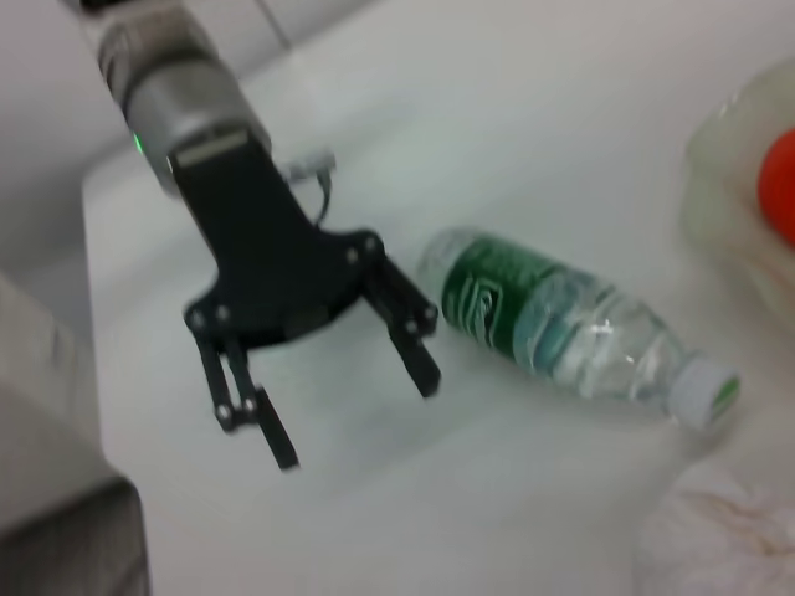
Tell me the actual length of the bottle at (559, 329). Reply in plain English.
The longest side of the bottle at (559, 329) is approximately 17.9 cm.
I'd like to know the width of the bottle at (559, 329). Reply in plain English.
The physical width of the bottle at (559, 329) comes out to 5.7 cm.
